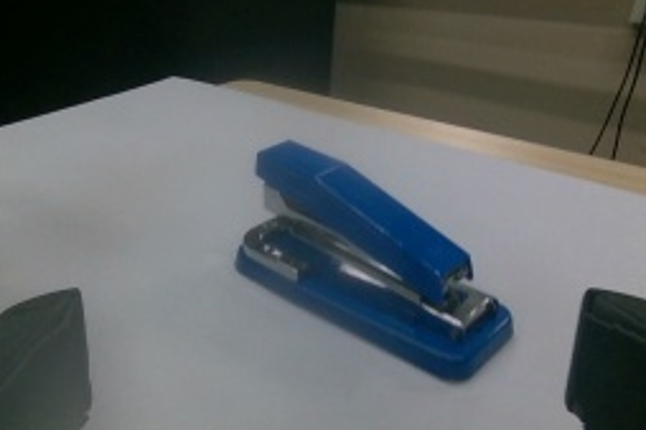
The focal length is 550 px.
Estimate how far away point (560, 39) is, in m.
1.282
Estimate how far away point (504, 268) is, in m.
0.278
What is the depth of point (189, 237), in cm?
31.7
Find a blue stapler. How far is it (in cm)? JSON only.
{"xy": [347, 255], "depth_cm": 24.9}
